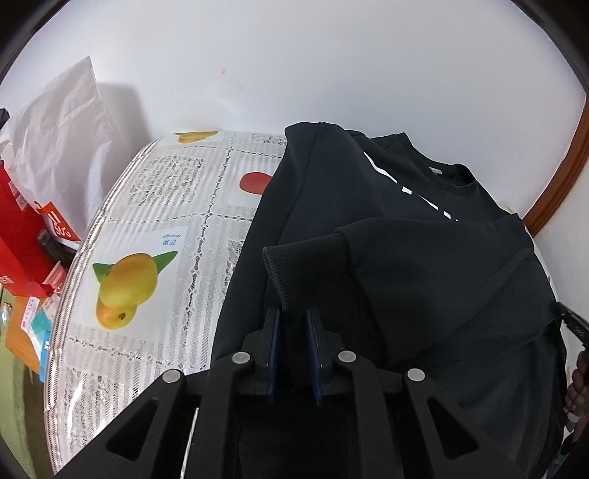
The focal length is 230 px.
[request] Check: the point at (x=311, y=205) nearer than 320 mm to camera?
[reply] yes
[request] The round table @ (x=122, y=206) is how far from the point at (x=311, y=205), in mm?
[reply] Around 183 mm.
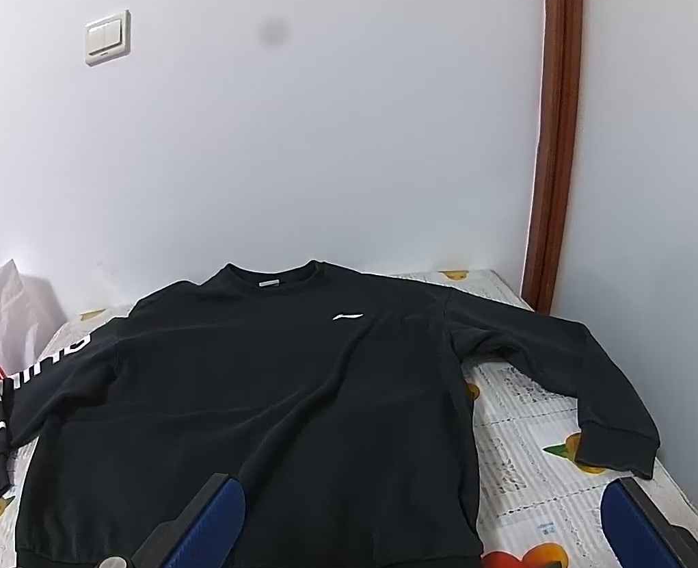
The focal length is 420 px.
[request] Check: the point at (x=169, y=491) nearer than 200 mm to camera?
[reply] no
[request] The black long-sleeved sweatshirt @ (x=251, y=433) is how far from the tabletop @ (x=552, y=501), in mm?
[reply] Around 322 mm.
